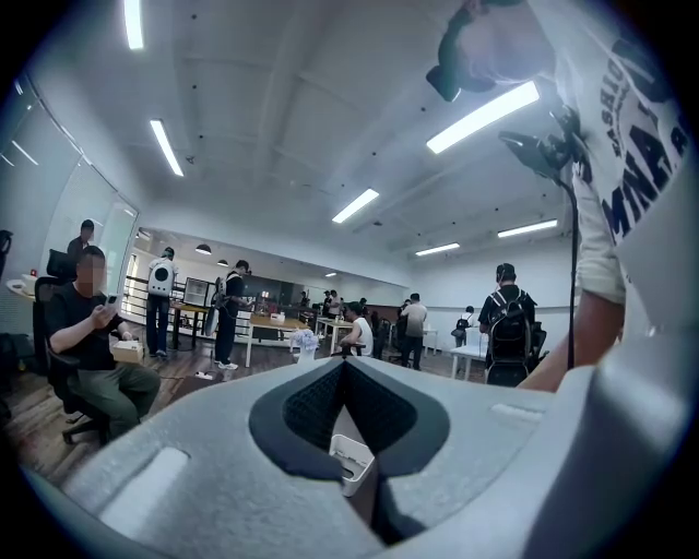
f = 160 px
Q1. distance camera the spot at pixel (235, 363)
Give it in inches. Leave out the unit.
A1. 88.2

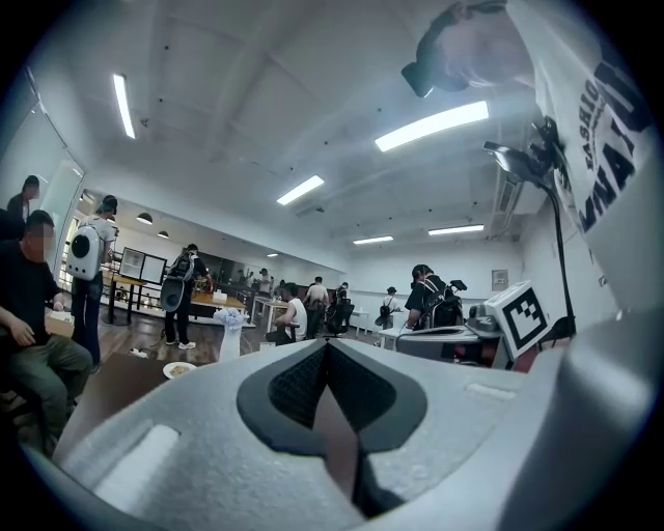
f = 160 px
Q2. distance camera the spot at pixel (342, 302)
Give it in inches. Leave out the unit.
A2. 146.6

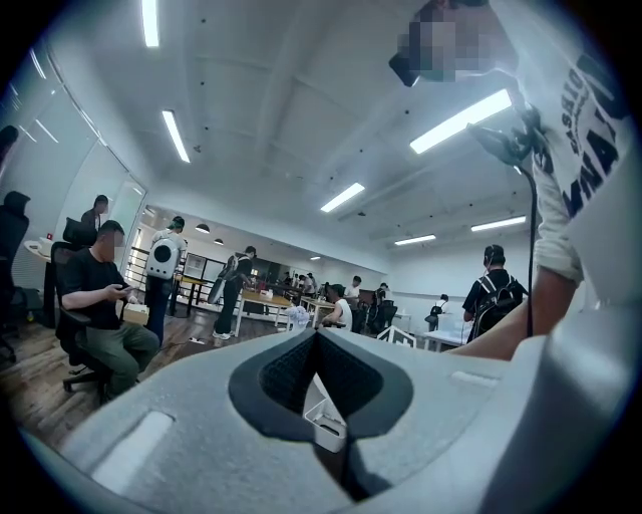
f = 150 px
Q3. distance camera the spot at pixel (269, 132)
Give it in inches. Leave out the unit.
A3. 94.5

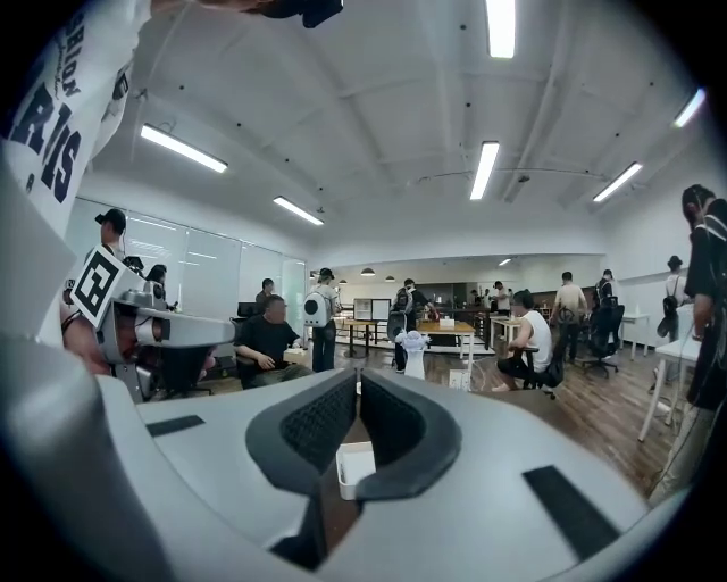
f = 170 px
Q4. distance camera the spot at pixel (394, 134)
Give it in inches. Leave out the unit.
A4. 86.4

